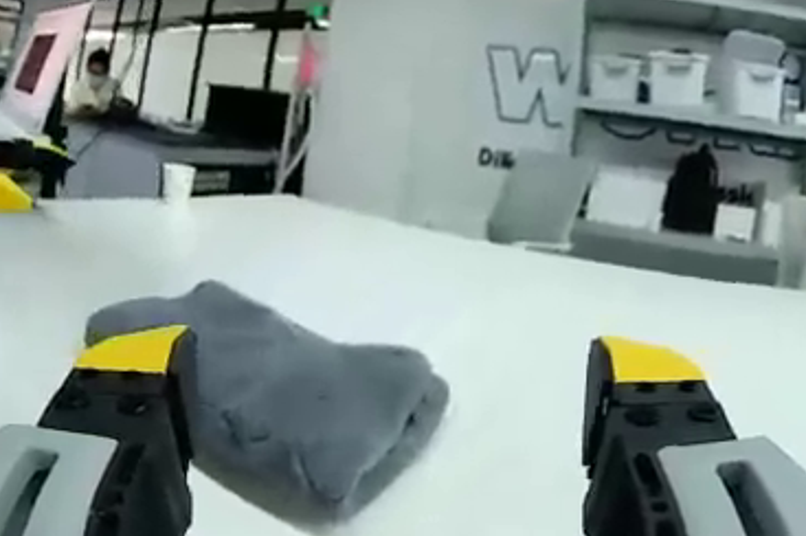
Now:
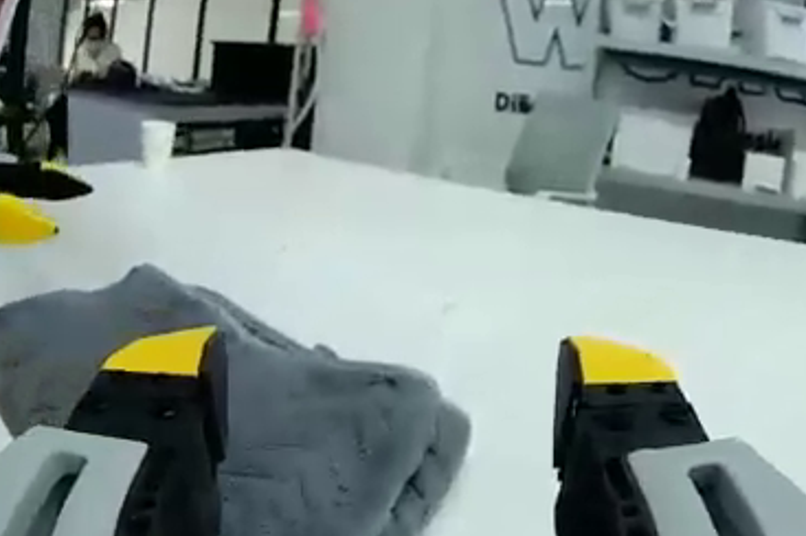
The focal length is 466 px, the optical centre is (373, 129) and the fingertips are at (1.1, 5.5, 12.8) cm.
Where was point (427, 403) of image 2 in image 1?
[421, 367]
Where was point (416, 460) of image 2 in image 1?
[413, 403]
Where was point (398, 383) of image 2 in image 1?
[401, 355]
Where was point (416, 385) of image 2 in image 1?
[413, 354]
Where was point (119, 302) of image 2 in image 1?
[197, 307]
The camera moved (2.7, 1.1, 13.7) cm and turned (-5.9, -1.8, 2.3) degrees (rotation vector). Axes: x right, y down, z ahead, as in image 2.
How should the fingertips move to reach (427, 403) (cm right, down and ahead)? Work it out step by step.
In image 1: (421, 367)
Lens distortion: noticeable, but triangulation still works here
Corrected for the turn = (421, 367) rotated by (5.9, 1.8, -2.3) degrees = (442, 308)
Shift in y = 308 - 403 = -95 px
Pixels from centre = 308 - 129 = 179 px
Depth = (focal length * move down - pixels from centre * move ahead) / shift = (466 * 1.1 - 179 * 13.7) / (-95) = (512.6 - 2452.3) / (-95) = -1939.7 / (-95) = 20.4 cm
Right of the camera ≈ 2.7 cm
Down from the camera ≈ 13.8 cm
Offset = (right, down, depth) - fingertips = (2.7, 13.8, 20.4) - (1.1, 5.5, 12.8) = (1.6, 8.3, 7.6) cm
Would closing now pinch that exact spot? no
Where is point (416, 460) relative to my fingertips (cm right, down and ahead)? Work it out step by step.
In image 1: (413, 403)
Lens distortion: too large to triangulate
Depth by eye ≈ 17.8 cm
Right of the camera ≈ 2.0 cm
Down from the camera ≈ 15.6 cm
Offset = (right, down, depth) - fingertips = (2.0, 15.6, 17.8) - (1.1, 5.5, 12.8) = (0.9, 10.1, 5.0) cm
Would closing now pinch that exact spot? no
